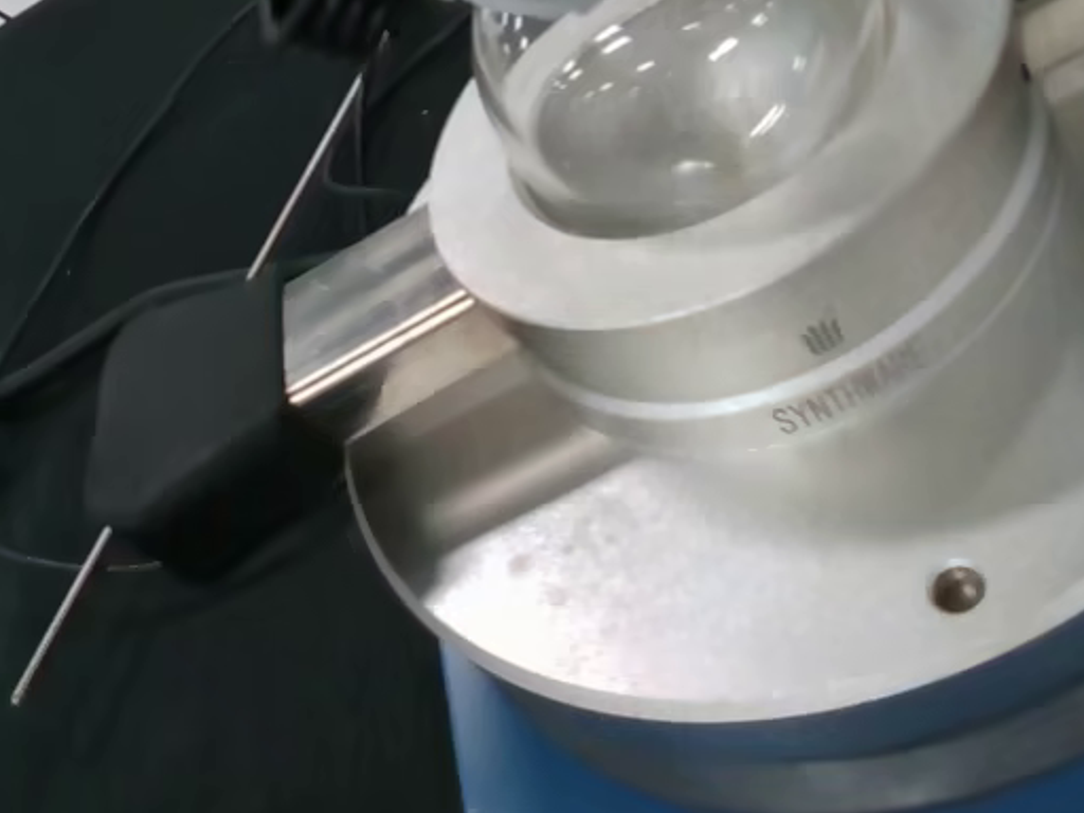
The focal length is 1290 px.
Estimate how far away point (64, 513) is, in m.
0.38
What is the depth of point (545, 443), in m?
0.18
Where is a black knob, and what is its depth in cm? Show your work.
Pixel: (191, 430)
Edges: (86, 478), (289, 403)
Apparent size = √((289 - 86)² + (478 - 403)²) = 216 px
Physical size ≈ 3.0 cm
Depth = focal length × physical size / apparent size = 1290 × 3.0 / 216 = 17.9 cm
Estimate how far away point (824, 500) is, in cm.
15.0
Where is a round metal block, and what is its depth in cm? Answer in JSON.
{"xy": [803, 314], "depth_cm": 14.4}
